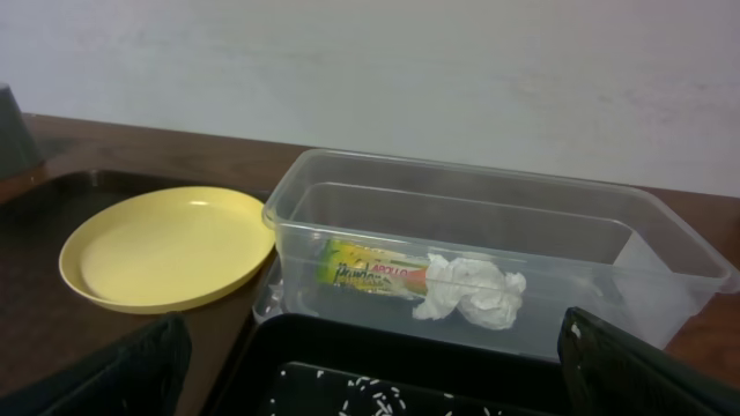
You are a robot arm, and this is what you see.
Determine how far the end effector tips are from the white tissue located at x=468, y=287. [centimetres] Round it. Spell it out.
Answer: Eighteen centimetres.
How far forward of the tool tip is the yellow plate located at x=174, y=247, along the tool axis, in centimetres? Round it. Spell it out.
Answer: Twenty-four centimetres.
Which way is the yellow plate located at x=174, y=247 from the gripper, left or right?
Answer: Left.
